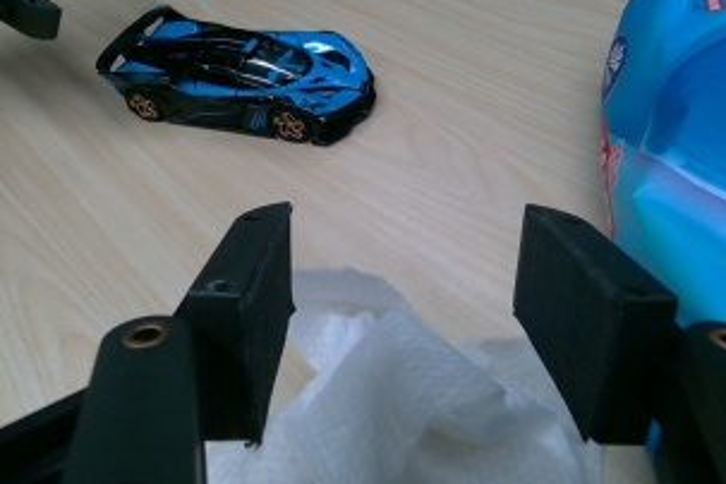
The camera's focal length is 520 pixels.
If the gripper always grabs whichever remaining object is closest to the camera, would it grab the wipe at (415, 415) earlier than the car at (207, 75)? Yes
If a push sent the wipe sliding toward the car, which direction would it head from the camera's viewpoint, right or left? Left
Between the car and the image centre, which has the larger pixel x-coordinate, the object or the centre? The centre
